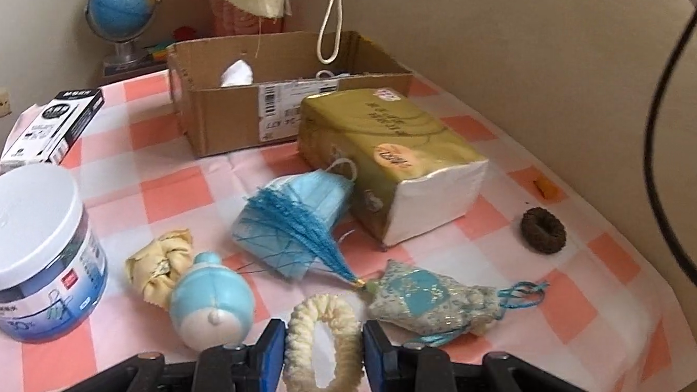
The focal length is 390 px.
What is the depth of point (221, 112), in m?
0.306
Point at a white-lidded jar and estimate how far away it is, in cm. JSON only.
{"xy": [26, 252], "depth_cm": 16.0}
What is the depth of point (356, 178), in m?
0.276
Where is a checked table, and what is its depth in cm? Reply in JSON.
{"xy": [172, 178], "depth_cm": 31.4}
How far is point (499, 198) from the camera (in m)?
0.338
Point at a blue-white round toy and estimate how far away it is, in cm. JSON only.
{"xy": [211, 303], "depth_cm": 18.2}
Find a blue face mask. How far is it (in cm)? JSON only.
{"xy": [313, 199], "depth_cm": 26.1}
